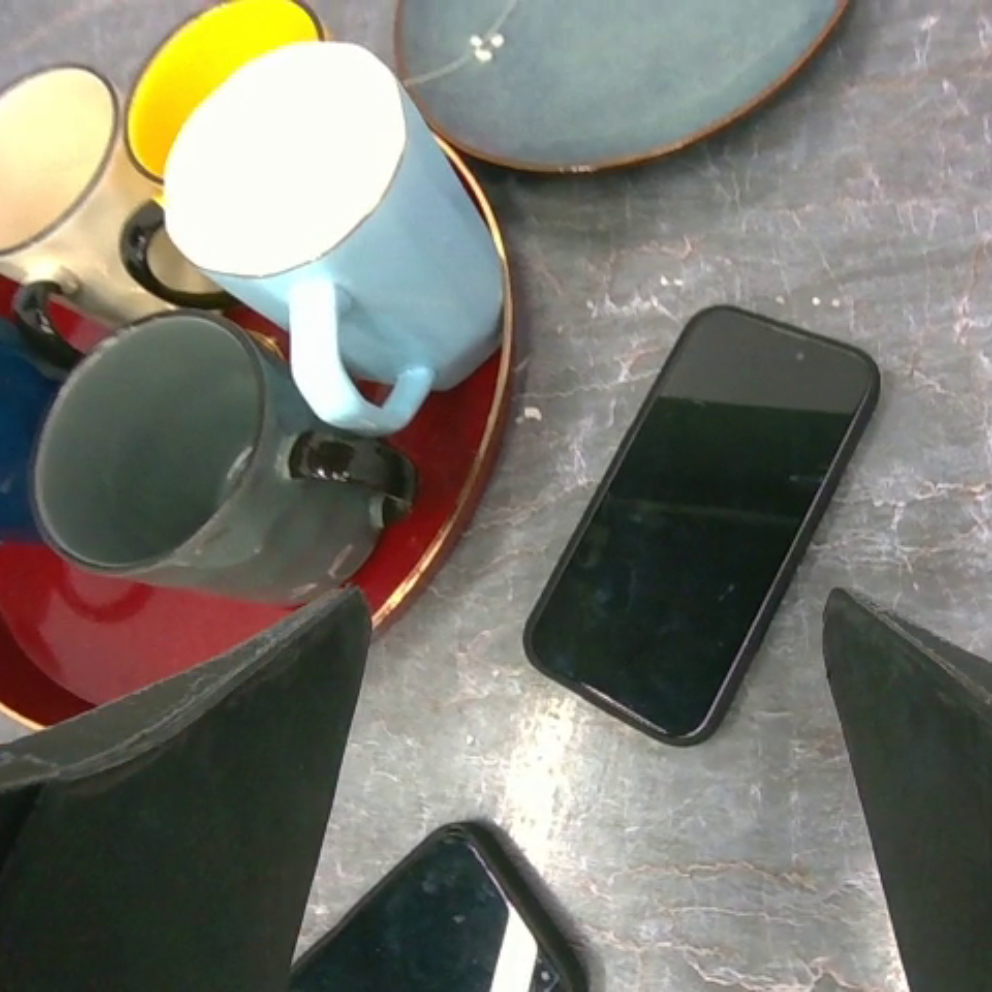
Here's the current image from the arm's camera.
tcp to the black phone at (670, 579) along the approach axis, how far
In centimetres, please. Reply in plain English.

The remaining forward travel before the fingers are even with the black phone at (670, 579) is 7.8cm.

Measure how far the round red tray at (50, 639) is from the gripper's fingertips. In centimetres, please. Reply in plain English.

Measured at the fingertips, my distance to the round red tray at (50, 639) is 31.8cm.

Which way should I jog the tool to line it up with the black phone at (670, 579), left or right? Reply in plain English.

The lateral correction needed for the black phone at (670, 579) is to the right.

